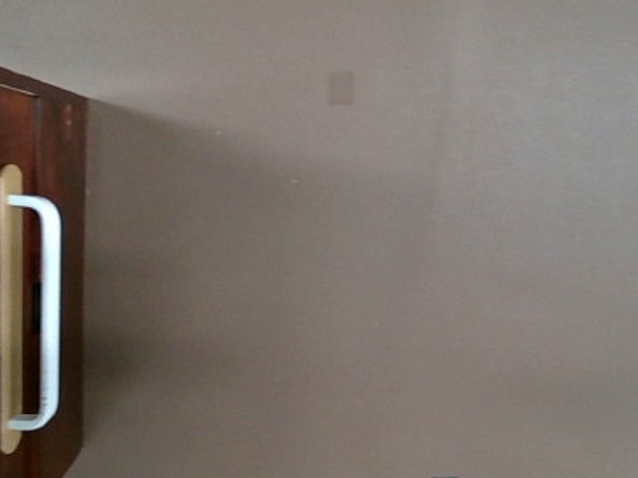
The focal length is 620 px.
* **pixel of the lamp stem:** Not found.
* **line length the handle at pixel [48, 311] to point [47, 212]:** 7.0 cm.
